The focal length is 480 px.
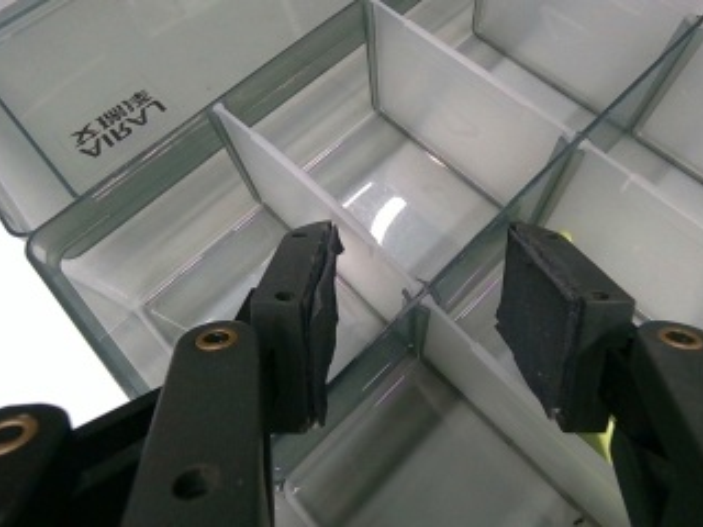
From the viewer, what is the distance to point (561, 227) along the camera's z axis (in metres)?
0.120

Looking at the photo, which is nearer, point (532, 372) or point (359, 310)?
point (532, 372)

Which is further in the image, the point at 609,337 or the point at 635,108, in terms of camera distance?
the point at 635,108

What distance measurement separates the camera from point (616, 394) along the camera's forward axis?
6.0 centimetres

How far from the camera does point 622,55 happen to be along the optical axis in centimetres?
12.8

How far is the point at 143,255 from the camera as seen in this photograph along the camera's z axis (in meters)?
0.142

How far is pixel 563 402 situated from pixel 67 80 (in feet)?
0.628

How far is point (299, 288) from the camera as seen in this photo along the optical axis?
67 mm

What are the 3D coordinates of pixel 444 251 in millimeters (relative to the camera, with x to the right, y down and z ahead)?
(27, -3, 133)

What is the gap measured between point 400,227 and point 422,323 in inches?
2.09

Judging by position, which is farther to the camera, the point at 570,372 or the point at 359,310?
the point at 359,310

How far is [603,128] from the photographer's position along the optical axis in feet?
0.347

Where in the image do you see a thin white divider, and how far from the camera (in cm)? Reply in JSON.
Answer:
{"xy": [473, 363], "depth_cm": 8.3}

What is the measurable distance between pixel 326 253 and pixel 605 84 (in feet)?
0.369

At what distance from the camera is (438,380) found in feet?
0.390

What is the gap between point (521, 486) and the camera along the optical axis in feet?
0.353

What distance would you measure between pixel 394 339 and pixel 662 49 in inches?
4.17

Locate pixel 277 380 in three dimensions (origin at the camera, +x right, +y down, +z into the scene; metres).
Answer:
(-0.010, 0.016, 0.065)
